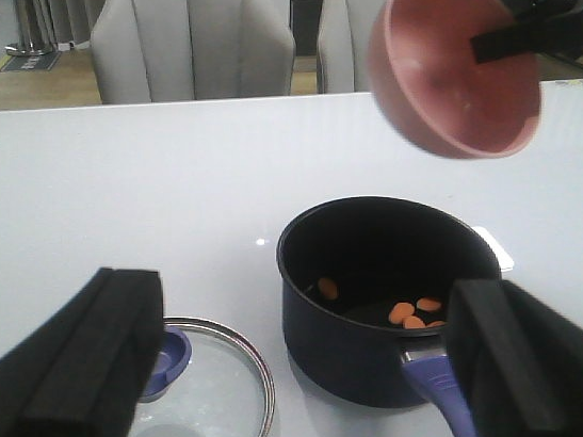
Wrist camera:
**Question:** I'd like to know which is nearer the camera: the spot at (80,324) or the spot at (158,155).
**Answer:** the spot at (80,324)

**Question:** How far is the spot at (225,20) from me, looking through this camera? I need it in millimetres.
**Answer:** 1281 mm

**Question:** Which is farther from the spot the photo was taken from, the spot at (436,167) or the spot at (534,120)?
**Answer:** the spot at (436,167)

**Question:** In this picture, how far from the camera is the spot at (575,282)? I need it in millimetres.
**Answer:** 512 mm

